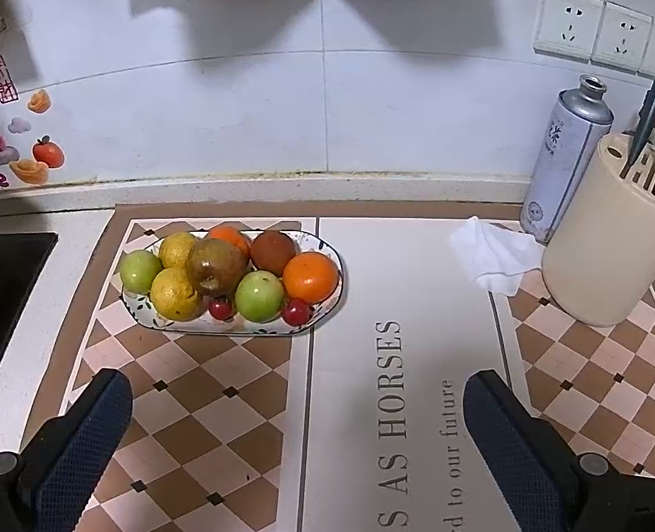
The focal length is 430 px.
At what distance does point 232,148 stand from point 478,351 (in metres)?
0.41

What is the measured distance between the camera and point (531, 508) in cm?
7.4

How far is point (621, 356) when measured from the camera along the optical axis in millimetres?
443

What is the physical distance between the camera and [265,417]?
0.42 meters

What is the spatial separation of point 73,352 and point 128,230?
0.21 meters

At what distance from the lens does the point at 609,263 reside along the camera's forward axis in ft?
1.34

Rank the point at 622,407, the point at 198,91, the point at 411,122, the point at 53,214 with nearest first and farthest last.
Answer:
the point at 622,407, the point at 198,91, the point at 411,122, the point at 53,214

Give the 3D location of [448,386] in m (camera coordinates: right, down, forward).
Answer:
(0.132, 0.130, 0.435)

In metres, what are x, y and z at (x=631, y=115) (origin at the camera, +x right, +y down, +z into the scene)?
(0.455, -0.216, 0.483)

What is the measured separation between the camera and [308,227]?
1.935 feet

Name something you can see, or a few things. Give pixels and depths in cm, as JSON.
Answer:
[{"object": "cream utensil holder", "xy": [618, 250], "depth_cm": 39.2}, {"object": "oval patterned plate", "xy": [332, 296], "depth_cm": 48.4}, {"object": "crumpled tissue", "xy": [495, 255], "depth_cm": 53.8}, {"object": "brownish pear-like fruit", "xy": [216, 262], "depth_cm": 43.3}, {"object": "grey spray can", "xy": [564, 158], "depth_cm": 46.7}]

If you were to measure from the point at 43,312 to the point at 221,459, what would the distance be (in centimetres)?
33.3

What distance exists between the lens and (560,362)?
0.45 meters

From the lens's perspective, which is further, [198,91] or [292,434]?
[198,91]

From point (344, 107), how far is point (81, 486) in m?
0.52

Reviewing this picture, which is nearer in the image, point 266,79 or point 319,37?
point 319,37

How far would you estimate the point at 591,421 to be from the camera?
1.297ft

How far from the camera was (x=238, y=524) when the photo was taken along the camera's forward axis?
343mm
